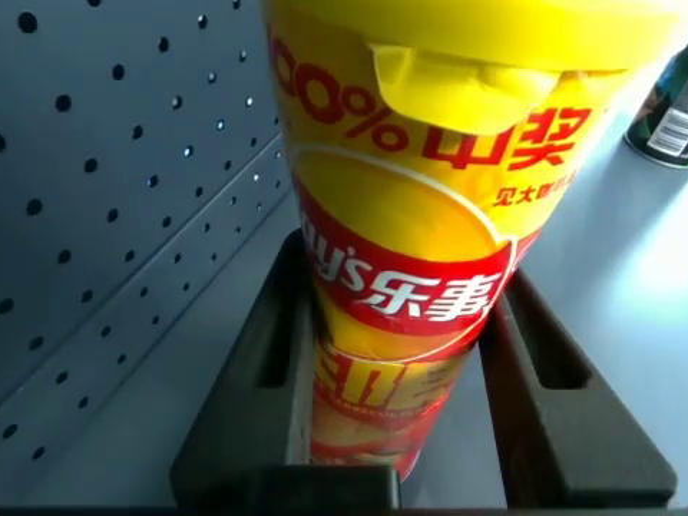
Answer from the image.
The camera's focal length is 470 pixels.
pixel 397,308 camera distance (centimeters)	8.2
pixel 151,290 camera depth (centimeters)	25.2
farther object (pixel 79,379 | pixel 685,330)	pixel 685,330
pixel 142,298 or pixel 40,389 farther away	pixel 142,298
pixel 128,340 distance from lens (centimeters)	24.6
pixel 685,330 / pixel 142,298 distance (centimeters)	30.5
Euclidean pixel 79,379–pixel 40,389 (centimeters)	1.9
